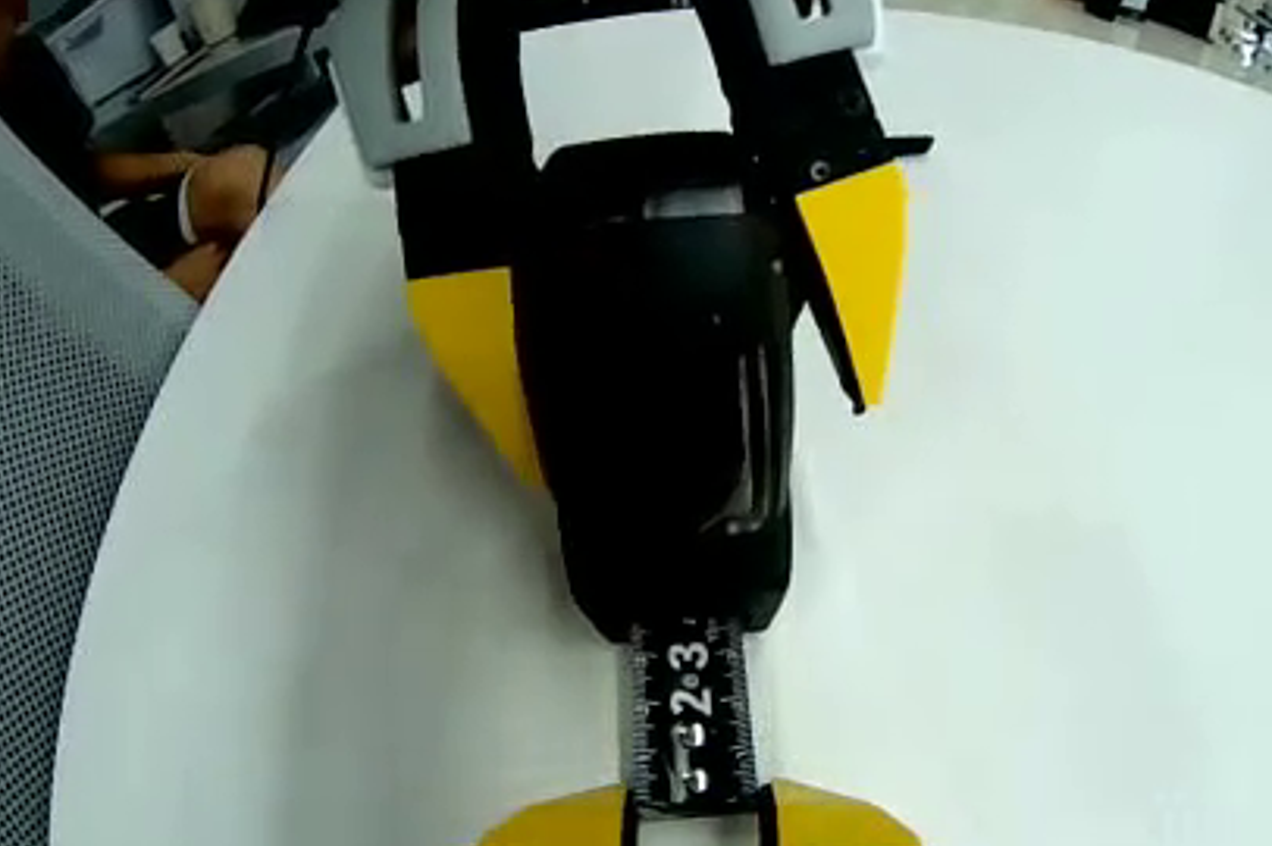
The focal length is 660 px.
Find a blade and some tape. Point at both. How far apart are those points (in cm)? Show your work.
Blade: pixel (687, 712), depth ≈ 11.9 cm
Tape: pixel (668, 424), depth ≈ 10.2 cm
Difference in the image plane ≈ 5.2 cm
Depth difference = 11.9 - 10.2 = 1.7 cm
Straight-line distance = √(difference in the image plane² + depth difference²) = √(5.2² + 1.7²) = 5.5 cm
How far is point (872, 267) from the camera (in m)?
0.114
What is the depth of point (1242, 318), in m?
0.200
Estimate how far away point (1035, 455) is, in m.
0.165
